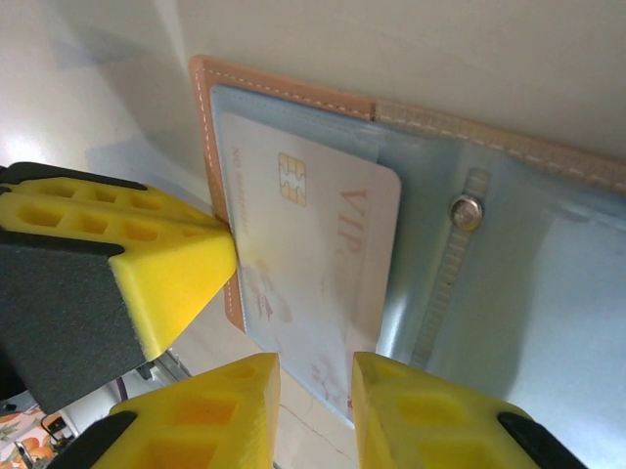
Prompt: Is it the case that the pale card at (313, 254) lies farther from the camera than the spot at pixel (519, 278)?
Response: yes

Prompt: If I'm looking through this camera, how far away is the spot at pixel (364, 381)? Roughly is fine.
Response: about 8 centimeters

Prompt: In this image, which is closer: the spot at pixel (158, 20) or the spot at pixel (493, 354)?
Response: the spot at pixel (493, 354)

